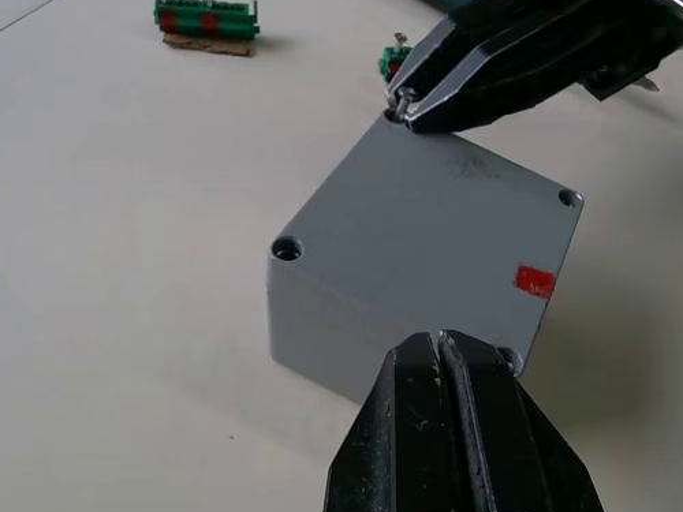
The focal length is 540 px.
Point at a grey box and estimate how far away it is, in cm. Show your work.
Location: (429, 235)
Endpoints: (288, 225), (541, 318)
Span in the image = √((541 − 288)² + (318 − 225)²) = 270 px
Actual span ≈ 7.1 cm
Distance from the camera = focal length × actual span ÷ span in the image = 540 × 7.1 ÷ 270 = 14.2 cm
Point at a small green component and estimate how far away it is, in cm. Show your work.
Location: (183, 17)
Endpoints: (154, 15), (256, 21)
Span in the image = √((256 − 154)² + (21 − 15)²) = 102 px
Actual span ≈ 4.8 cm
Distance from the camera = focal length × actual span ÷ span in the image = 540 × 4.8 ÷ 102 = 25.4 cm
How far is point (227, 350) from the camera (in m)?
0.180
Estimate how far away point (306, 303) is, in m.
0.144
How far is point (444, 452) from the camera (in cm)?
6.3
